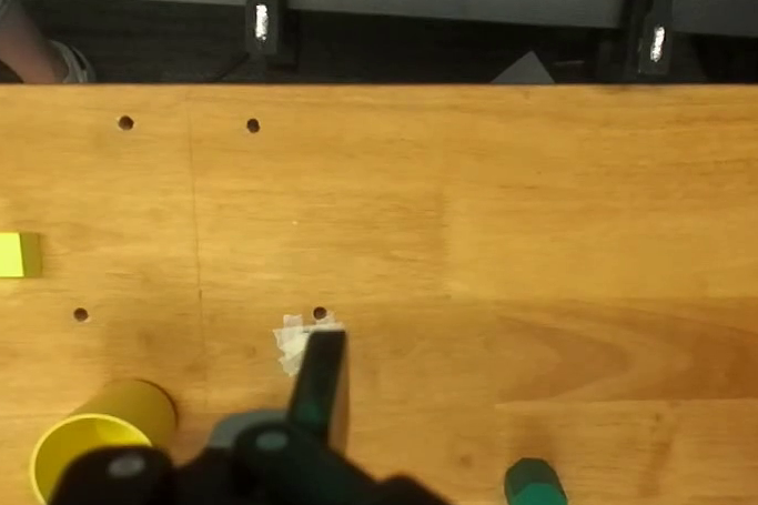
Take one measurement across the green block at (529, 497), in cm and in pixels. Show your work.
Actual span: about 3.9 cm
Endpoints: (507, 504), (562, 487)
Span in pixels = sqrt((562 - 507)^2 + (504 - 487)^2) = 58 px
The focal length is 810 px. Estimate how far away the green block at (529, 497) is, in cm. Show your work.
Depth = focal length * actual span / span in pixels = 810 * 3.9 / 58 = 54.5 cm
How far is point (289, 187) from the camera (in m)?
0.531
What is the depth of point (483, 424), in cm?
57.7
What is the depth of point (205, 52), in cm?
120.7
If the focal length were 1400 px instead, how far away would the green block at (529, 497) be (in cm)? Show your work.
Depth = focal length * actual span / span in pixels = 1400 * 3.9 / 58 = 94.1 cm
